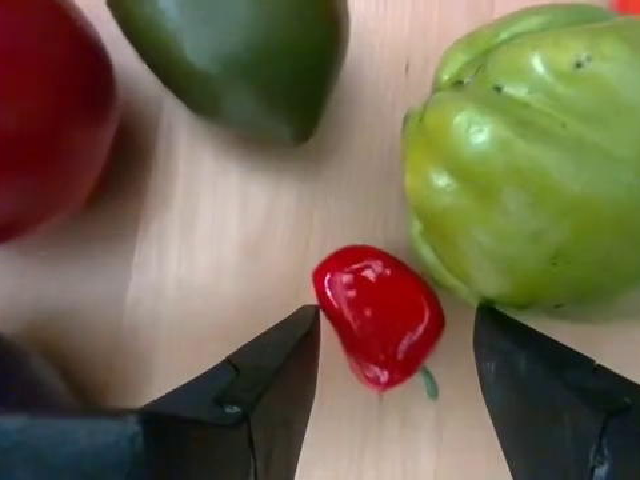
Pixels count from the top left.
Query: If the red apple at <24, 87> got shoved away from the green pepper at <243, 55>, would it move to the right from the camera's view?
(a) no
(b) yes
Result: (a) no
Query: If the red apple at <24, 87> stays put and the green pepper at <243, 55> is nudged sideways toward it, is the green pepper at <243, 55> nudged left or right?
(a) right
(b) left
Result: (b) left
